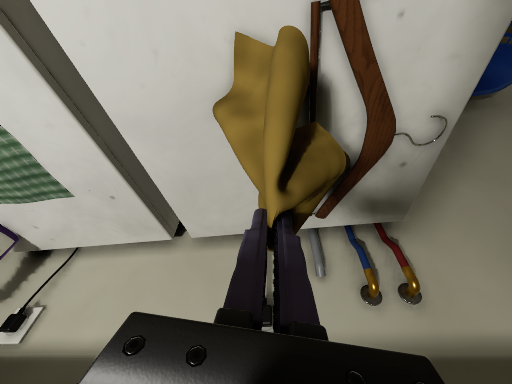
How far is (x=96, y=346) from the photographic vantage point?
479 millimetres

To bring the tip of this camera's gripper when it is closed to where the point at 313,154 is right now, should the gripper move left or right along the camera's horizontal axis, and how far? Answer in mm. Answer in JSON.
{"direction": "right", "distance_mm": 37}

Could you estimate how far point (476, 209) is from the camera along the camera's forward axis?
568 mm

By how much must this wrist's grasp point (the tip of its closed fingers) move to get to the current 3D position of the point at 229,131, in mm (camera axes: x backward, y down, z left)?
(-68, -92, 43)

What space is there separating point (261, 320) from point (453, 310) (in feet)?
1.86

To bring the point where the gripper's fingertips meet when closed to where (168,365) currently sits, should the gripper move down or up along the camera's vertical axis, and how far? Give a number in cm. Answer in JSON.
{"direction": "down", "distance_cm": 1.7}

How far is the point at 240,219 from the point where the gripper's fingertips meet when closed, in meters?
0.39

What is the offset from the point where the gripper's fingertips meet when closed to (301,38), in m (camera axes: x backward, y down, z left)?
(-0.018, -0.161, -0.028)

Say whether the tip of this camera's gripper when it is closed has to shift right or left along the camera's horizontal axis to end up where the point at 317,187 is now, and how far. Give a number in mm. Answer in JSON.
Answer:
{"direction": "right", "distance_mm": 35}

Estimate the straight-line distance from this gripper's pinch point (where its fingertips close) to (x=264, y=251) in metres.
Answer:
0.06

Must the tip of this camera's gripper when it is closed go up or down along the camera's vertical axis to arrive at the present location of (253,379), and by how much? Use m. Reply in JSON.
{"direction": "down", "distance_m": 0.019}

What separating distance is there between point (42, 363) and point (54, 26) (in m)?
0.69

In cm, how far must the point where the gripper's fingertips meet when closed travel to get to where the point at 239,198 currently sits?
33.1

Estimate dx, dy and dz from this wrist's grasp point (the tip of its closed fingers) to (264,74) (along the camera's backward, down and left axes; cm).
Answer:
(-9.6, -17.4, 0.2)

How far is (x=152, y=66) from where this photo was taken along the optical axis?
0.30 meters

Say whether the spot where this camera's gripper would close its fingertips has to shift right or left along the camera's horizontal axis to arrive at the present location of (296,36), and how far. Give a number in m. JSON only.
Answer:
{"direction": "right", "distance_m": 0.024}

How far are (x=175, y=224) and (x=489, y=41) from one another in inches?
29.49

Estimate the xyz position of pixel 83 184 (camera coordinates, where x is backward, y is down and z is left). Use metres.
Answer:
(-0.470, -0.017, 0.397)

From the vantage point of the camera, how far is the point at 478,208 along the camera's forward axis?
0.57 meters

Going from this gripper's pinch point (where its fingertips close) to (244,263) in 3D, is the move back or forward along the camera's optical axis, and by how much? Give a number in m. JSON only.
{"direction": "back", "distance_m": 0.069}
